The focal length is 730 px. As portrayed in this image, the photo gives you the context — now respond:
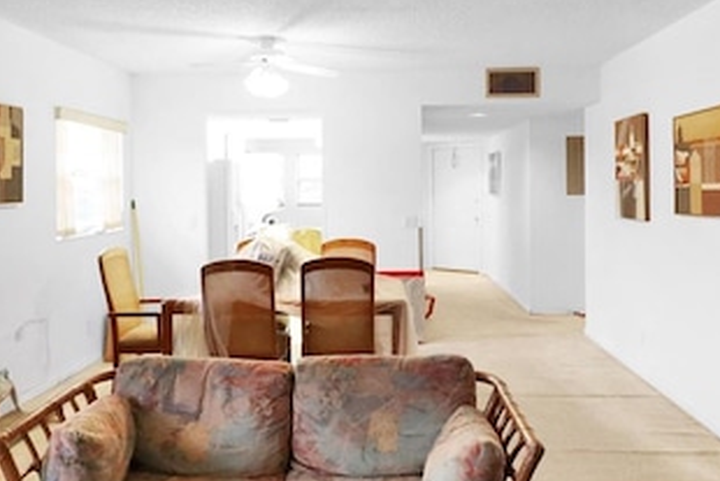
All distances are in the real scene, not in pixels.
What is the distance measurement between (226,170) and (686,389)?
528 centimetres

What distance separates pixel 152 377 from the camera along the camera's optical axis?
8.42ft

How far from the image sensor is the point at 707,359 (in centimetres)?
427

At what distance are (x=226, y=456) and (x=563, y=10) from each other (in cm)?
327

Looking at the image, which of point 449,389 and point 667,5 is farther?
point 667,5

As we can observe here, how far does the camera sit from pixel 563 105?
21.6ft

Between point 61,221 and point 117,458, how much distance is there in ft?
11.4

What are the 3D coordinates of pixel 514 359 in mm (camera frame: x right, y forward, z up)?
(1239, 5996, -944)

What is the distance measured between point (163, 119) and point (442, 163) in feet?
20.8

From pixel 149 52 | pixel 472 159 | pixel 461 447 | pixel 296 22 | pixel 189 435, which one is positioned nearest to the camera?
pixel 461 447

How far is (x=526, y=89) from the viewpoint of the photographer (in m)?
6.30

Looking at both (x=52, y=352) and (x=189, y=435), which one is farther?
(x=52, y=352)

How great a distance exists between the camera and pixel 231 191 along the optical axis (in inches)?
328

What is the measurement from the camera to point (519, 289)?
28.6ft

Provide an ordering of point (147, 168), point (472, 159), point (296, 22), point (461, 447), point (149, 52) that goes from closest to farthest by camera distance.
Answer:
point (461, 447)
point (296, 22)
point (149, 52)
point (147, 168)
point (472, 159)

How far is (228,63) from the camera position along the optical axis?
594 cm

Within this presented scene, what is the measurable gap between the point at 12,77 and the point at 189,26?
1.16m

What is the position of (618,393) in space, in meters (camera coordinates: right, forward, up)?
(1.72, 4.99, -1.01)

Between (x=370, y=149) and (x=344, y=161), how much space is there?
0.83 ft

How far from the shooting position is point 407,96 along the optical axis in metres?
6.49

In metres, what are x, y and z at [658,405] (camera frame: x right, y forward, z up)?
(1.88, 4.73, -1.03)

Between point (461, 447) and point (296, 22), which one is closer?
point (461, 447)

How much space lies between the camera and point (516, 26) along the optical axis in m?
4.80
